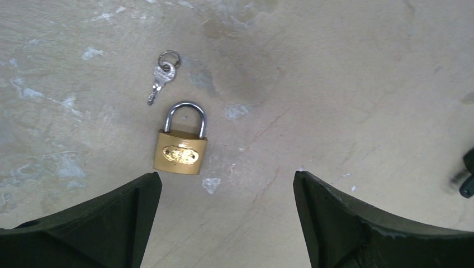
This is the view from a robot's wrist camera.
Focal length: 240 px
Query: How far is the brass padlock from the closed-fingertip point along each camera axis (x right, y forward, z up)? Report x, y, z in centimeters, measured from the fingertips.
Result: (-3.7, 3.4, 1.8)
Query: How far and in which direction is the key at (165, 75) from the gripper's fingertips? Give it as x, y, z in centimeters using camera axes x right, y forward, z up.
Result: (-4.6, 2.3, 6.8)
